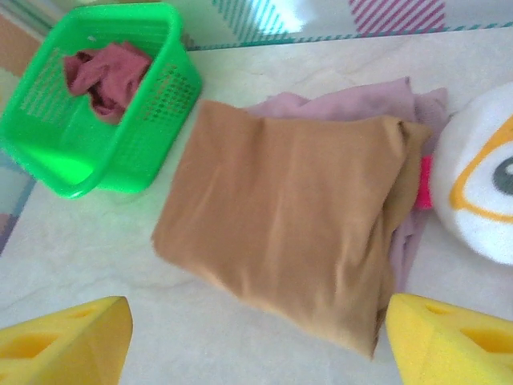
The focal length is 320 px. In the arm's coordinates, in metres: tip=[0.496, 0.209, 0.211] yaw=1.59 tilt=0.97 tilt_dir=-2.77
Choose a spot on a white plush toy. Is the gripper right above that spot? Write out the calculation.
White plush toy: at (481, 176)
Going straight down, the gripper lands at: (355, 324)
Offset right in the picture: about 0.088 m
Offset up in the picture: about 0.076 m
Picture right, in the arm's axes = (cos(yaw), sin(yaw)) = (cos(1.59), sin(1.59)) = (-0.019, 1.000)
Picture up, in the arm's axes = (-sin(yaw), cos(yaw)) = (-1.000, -0.019)
Move = offset right * picture right + offset up * picture up = 0.088 * (-0.019, 1.000) + 0.076 * (-1.000, -0.019) = (-0.078, 0.087) m
New position = tip + move = (0.496, 0.209) + (-0.078, 0.087) = (0.418, 0.296) m
Length of the move = sqrt((-0.078)^2 + 0.087^2) = 0.117 m
Lined up (within 0.02 m)? 0.117 >= 0.02, so no
